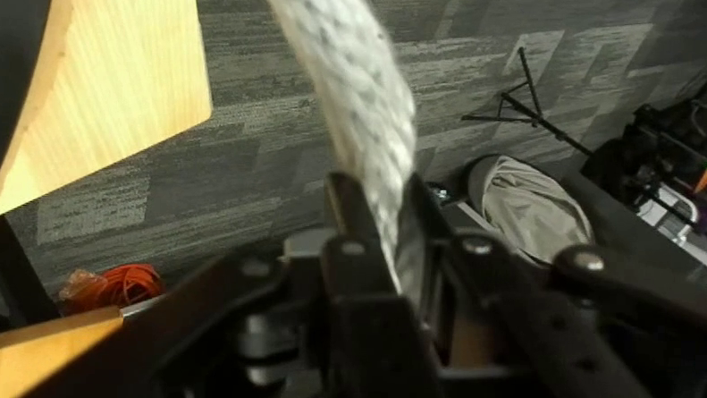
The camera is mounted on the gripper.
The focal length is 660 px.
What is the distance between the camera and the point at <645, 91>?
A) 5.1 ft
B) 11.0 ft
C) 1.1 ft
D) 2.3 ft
B)

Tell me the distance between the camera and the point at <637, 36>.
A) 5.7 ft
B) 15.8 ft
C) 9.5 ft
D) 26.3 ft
C)

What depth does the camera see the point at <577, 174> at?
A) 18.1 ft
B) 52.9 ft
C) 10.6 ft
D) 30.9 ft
C)

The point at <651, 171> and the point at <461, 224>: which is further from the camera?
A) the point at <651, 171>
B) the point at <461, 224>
A)

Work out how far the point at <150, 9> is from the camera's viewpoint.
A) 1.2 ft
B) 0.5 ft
A)

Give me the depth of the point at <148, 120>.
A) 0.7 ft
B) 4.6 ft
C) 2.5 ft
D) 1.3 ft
D)

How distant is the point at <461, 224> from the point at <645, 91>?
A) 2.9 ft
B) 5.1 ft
B)

